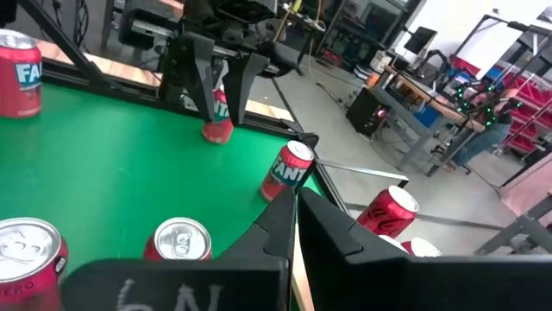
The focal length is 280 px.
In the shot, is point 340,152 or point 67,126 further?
point 340,152

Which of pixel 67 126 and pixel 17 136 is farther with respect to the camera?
pixel 67 126

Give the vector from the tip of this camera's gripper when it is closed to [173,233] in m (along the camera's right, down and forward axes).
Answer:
(-0.109, 0.059, 0.163)

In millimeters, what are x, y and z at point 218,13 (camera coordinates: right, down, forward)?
(-54, -135, 268)

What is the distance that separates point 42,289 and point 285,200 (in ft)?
0.75

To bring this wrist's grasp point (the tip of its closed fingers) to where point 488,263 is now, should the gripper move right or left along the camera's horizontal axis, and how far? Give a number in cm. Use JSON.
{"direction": "right", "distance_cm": 1.7}

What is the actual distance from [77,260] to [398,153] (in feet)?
11.64

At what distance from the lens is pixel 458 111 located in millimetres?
2854

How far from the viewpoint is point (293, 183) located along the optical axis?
520mm

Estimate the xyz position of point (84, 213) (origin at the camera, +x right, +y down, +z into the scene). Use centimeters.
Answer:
(-25.6, 8.0, 37.5)

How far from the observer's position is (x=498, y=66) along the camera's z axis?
356.7 cm

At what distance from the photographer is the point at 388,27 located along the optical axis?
14.878ft

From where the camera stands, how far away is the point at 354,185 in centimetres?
241.7

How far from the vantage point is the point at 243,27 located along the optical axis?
0.29 m

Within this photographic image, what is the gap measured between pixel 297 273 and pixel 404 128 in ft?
11.21

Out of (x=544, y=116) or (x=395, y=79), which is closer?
(x=395, y=79)

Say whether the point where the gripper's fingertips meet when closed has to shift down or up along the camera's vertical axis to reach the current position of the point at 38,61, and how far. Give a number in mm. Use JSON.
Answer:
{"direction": "up", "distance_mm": 158}

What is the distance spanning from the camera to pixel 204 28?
0.26 m

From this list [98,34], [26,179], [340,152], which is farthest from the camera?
[340,152]

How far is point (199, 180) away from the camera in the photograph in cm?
52.1

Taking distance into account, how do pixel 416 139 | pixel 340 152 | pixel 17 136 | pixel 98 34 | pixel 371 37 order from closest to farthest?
pixel 17 136
pixel 98 34
pixel 340 152
pixel 416 139
pixel 371 37

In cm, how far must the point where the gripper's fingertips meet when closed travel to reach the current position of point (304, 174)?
42.5

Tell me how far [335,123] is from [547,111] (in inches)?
136.05

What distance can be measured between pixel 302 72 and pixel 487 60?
2.42 metres

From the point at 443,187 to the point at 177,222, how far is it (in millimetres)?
3634

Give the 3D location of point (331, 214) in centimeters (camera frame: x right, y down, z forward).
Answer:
(1.6, 1.7, 7.9)

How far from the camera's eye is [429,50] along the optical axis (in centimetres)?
377.7
